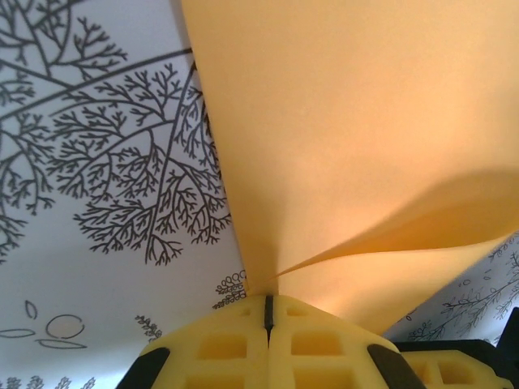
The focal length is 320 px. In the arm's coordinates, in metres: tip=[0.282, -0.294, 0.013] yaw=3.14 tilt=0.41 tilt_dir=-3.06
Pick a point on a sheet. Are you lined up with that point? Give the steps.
Sheet: at (349, 138)
Where the gripper would land: (267, 308)
Gap right in the picture ≈ 0.023 m
Gap up in the picture ≈ 0.050 m
Picture right, in the arm's axes = (cos(yaw), sin(yaw)) = (cos(3.14), sin(3.14)) = (-1.000, 0.002)
Picture up, in the arm's axes = (-sin(yaw), cos(yaw)) = (-0.002, -1.000)
Move = gap right × picture right + gap up × picture up = 0.023 × (-1.000, 0.002) + 0.050 × (-0.002, -1.000) = (-0.023, -0.050) m
Target = tip + move = (0.282, -0.294) + (-0.023, -0.050) = (0.259, -0.344) m
Distance to move = √((-0.023)² + (-0.050)²) = 0.055 m
Lined up (within 0.02 m)? 0.055 ≥ 0.02, so no
